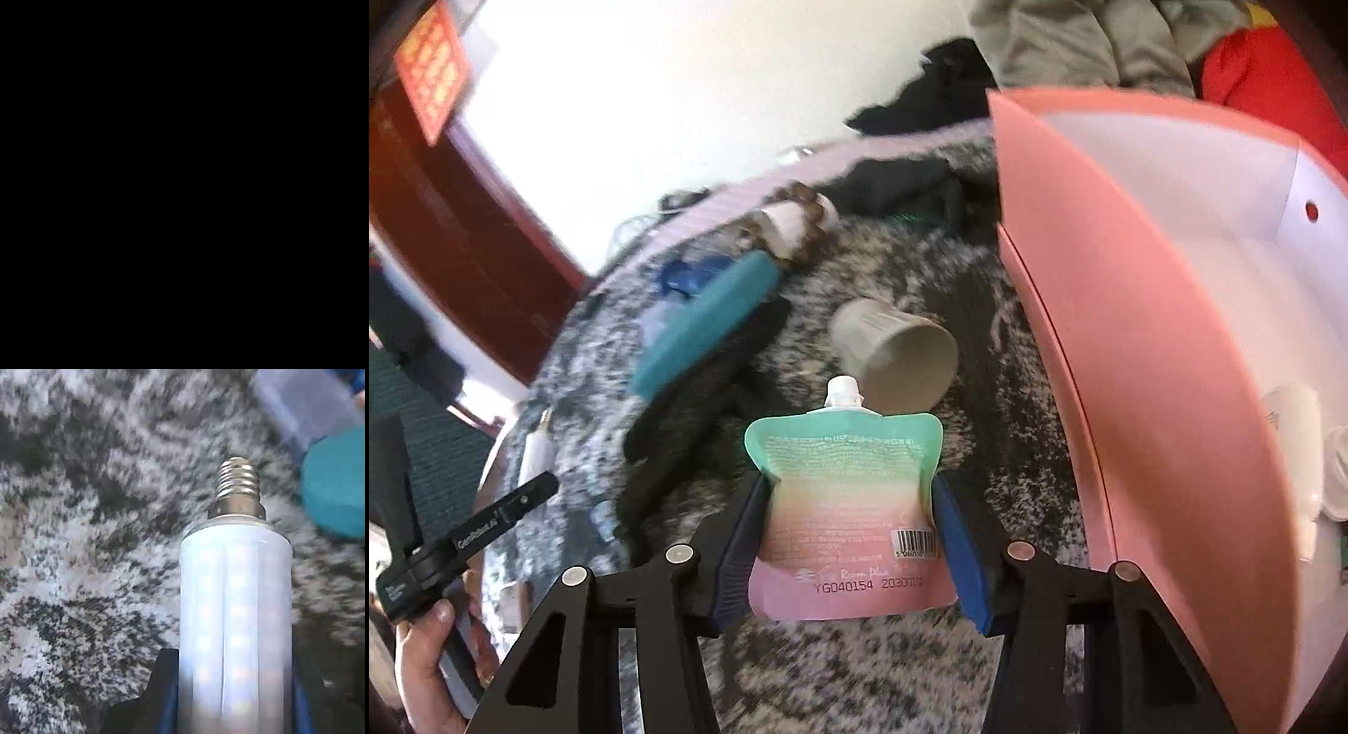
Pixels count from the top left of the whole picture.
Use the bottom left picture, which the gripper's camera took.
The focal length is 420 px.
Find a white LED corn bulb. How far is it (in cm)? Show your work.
Location: (236, 647)
Endpoints: (180, 634), (291, 634)
Size in the image = 291 − 180 = 111 px
Physical size ≈ 2.9 cm
Depth = focal length × physical size / size in the image = 420 × 2.9 / 111 = 11.0 cm
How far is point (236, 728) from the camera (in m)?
0.095
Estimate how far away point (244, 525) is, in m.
0.113
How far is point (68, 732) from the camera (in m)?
0.155
